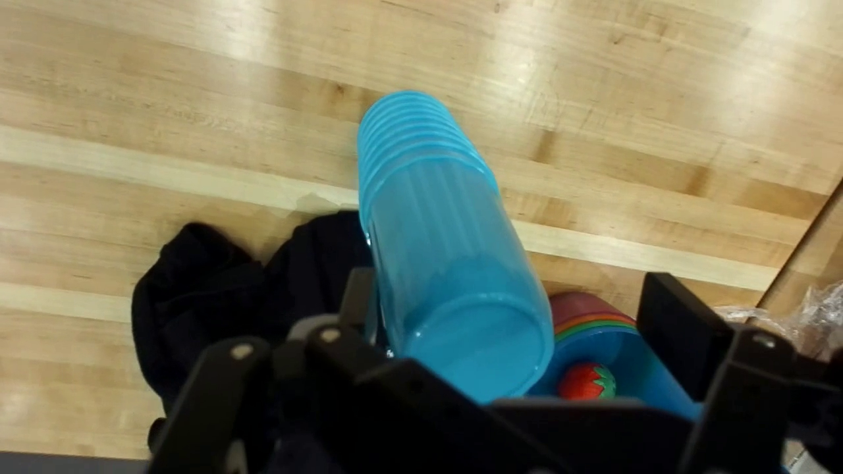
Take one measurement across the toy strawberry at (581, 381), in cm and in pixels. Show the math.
True size ≈ 4.8 cm
Edge pixels: (558, 383), (614, 379)
Size in pixels = √((614 − 558)² + (383 − 379)²) = 56 px
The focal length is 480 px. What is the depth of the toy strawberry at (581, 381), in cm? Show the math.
Depth = focal length × true size ÷ size in pixels = 480 × 4.8 ÷ 56 = 41.1 cm
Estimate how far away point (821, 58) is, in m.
0.365
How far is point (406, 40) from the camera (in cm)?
32.7
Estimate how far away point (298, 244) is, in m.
0.350
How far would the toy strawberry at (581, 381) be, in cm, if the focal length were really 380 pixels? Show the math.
Depth = focal length × true size ÷ size in pixels = 380 × 4.8 ÷ 56 = 32.6 cm
